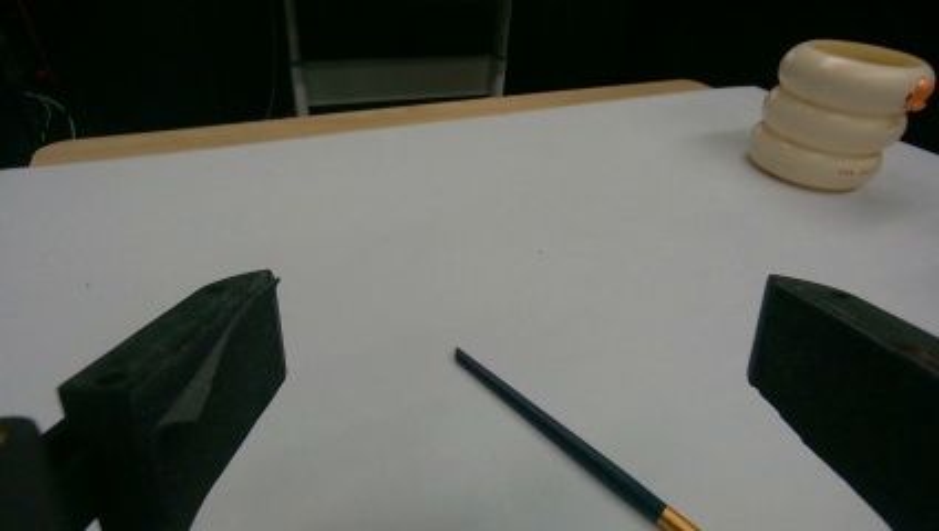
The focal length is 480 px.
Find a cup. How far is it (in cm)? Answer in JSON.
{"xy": [842, 98], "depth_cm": 35.7}
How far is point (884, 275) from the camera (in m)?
0.316
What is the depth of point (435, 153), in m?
0.408
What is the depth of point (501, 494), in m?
0.181
